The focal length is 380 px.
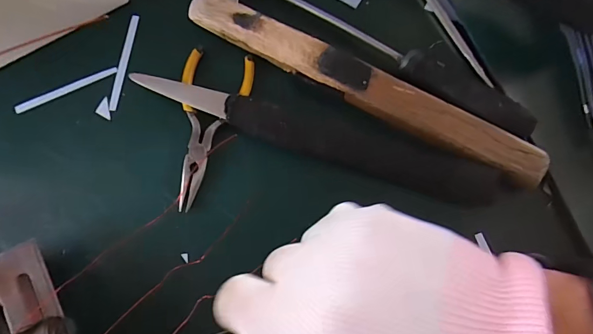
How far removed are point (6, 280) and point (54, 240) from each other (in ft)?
0.126

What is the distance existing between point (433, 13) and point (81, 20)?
27.5 cm

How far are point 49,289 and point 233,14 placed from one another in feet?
0.727

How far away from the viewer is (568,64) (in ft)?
0.962

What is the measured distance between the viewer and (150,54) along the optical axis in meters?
0.299

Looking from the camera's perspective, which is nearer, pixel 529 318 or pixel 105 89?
pixel 529 318

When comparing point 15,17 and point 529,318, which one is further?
point 15,17

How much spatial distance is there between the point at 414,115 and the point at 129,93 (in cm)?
21.3

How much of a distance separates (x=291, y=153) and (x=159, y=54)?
13.6cm

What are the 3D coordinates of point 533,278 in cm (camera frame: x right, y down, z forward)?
(8.5, 4.0, 13.7)

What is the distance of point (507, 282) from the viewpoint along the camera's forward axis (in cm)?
13.8

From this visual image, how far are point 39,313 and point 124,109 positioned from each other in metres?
0.147

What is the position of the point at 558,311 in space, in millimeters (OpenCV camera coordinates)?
(90, 50, 133)

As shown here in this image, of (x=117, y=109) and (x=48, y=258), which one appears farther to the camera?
(x=117, y=109)

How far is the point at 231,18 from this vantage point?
0.282m

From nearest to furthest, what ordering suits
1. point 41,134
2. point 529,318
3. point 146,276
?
point 529,318, point 146,276, point 41,134

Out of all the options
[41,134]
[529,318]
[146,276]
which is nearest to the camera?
[529,318]

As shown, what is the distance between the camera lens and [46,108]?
289 mm

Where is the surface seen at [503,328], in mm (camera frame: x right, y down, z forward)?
(69, 54, 128)

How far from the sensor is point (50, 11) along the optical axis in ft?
0.892

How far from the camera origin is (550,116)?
314mm

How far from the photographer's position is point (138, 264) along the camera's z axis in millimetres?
260

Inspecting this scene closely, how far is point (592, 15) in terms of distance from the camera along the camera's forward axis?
268mm
